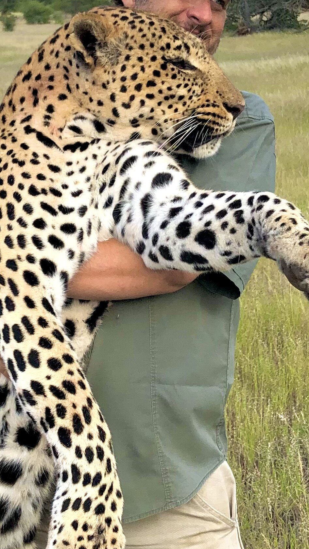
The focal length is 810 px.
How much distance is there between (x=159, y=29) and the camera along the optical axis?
2.92 meters

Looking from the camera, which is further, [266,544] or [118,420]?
[266,544]

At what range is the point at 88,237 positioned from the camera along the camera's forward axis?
2.63 metres

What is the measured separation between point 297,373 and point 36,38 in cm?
4096

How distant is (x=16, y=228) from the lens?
253 centimetres

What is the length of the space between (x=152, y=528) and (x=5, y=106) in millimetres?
1494

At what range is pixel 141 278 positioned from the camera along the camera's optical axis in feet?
8.21

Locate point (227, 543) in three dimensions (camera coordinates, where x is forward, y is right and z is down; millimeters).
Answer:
(2632, 232, 860)

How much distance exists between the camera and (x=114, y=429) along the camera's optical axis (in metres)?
2.54

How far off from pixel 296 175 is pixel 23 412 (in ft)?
23.8

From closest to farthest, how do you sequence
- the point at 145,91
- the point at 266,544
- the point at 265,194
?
the point at 265,194
the point at 145,91
the point at 266,544

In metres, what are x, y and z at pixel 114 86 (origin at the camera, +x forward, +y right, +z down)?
(2.80, -0.14, -0.65)

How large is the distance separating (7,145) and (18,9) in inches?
2548

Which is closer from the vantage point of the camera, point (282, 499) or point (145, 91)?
point (145, 91)

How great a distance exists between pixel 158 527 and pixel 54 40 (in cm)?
168

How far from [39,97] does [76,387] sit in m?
1.04

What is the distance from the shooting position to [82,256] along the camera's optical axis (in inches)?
101

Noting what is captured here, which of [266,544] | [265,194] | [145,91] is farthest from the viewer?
[266,544]

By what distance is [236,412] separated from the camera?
429 centimetres

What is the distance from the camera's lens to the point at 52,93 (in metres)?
2.75

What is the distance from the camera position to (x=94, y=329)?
2.61m

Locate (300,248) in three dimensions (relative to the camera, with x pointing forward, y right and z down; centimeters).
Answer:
(215, 39, -7)
